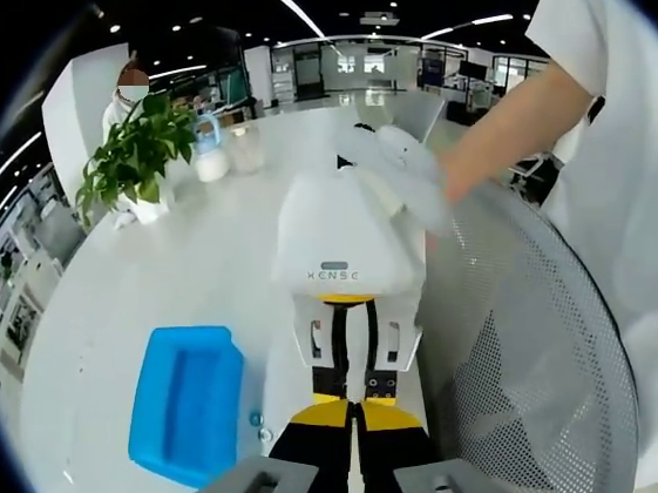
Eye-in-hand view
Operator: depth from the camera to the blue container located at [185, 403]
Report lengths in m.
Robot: About 0.21 m
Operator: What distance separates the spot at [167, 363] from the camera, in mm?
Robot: About 237 mm
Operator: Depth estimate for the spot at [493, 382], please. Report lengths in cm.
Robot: About 16 cm
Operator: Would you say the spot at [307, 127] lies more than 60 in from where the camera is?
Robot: No
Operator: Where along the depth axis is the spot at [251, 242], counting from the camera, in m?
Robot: About 0.42 m
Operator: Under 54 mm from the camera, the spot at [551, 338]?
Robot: No
